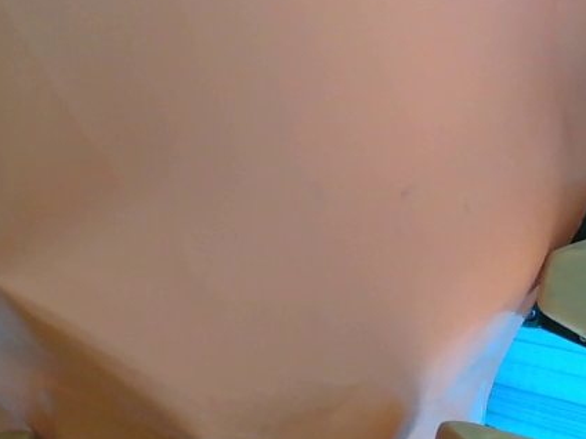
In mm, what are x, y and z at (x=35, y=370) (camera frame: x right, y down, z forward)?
(-43, 25, 84)

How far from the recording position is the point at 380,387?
4.54 inches

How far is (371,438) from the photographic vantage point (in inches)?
4.37

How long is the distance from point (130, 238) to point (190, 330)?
0.065 feet

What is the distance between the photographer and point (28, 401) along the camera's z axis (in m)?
0.087

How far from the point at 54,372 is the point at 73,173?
0.034 meters

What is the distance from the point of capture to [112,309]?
8.7 cm

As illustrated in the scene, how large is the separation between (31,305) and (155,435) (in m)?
0.029

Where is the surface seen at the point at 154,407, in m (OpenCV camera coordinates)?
(-0.022, 0.030, 0.083)

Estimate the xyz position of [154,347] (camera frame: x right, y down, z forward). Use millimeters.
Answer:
(-23, 22, 88)

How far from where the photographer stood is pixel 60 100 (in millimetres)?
91

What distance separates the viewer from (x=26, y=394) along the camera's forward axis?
0.283 ft

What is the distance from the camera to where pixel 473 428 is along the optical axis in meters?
0.088

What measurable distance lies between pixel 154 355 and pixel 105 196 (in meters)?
0.030

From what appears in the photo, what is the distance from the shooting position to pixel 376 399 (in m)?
0.114

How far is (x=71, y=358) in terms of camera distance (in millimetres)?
81
